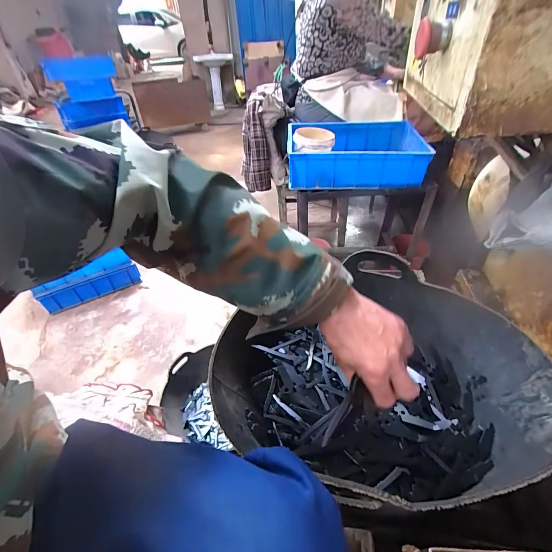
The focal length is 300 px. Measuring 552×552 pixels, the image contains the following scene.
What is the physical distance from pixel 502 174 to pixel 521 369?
0.41 m

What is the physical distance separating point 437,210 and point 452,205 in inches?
3.49

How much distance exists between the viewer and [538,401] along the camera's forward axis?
378mm

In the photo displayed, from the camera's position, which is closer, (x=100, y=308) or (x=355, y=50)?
(x=355, y=50)

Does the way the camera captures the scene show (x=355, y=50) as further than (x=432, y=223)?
No

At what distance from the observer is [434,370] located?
50.0 centimetres

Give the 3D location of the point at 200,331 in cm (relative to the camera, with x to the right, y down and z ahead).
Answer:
(-39.0, 28.7, 153.2)

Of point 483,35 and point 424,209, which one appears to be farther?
point 424,209

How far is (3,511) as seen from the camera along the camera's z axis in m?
0.17

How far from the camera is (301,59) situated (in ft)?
4.35

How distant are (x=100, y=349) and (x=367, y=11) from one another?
76.96 inches

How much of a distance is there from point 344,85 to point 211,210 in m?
1.35

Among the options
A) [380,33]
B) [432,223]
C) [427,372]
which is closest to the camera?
[427,372]

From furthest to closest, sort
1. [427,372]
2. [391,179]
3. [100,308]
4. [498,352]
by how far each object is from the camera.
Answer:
[100,308] > [391,179] > [427,372] > [498,352]

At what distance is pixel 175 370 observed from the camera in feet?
3.66

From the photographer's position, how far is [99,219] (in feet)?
0.71

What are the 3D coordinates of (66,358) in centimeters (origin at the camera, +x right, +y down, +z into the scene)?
(-108.7, 43.1, 153.7)

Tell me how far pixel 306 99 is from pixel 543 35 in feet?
4.32

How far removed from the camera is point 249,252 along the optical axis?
0.30m

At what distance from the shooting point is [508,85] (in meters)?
0.29

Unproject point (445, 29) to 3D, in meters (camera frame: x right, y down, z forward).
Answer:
(0.189, -0.276, 0.330)

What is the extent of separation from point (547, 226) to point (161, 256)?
17.70 inches

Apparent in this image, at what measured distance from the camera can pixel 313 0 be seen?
1.21 metres
